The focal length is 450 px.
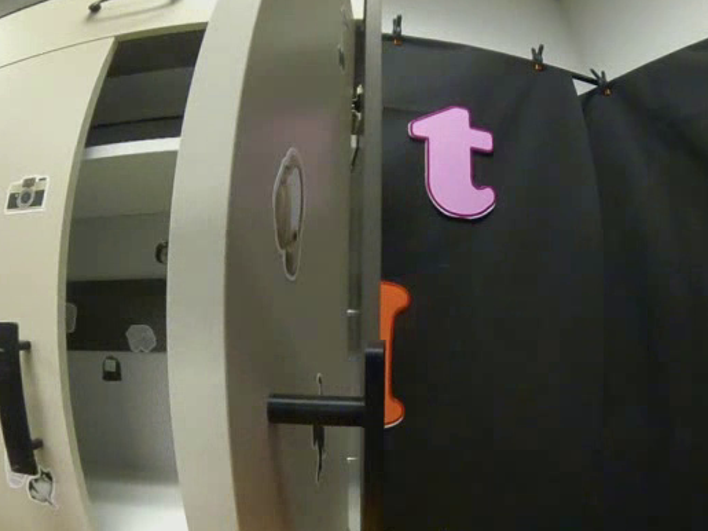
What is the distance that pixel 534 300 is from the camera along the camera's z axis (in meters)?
0.66

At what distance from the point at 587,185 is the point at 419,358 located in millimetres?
480

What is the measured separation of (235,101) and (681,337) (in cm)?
72.6

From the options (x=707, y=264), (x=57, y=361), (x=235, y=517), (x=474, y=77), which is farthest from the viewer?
(x=474, y=77)

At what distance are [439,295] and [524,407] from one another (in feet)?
0.83

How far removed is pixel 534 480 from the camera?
61.0 centimetres

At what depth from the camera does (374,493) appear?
11.0cm

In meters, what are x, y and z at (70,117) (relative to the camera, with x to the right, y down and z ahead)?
(-0.195, -0.128, 0.246)

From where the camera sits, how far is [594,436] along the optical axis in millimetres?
641

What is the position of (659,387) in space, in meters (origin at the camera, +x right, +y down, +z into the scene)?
(0.507, 0.204, 0.574)

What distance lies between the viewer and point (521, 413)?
0.63m

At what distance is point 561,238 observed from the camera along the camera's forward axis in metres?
0.69

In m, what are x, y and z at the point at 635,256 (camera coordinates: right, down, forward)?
(0.491, -0.039, 0.661)

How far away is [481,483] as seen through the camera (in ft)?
1.96

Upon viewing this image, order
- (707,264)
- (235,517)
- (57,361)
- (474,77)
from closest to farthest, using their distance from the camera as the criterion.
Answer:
(235,517) → (57,361) → (707,264) → (474,77)

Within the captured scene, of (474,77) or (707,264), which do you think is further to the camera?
(474,77)

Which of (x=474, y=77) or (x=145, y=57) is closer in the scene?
(x=145, y=57)

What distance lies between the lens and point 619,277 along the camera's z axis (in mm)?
686

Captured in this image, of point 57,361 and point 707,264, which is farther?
point 707,264

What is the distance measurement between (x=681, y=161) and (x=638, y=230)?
0.546 ft

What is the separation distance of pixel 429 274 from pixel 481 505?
0.43 meters

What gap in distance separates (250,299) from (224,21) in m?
0.10

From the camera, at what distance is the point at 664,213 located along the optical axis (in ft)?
2.00
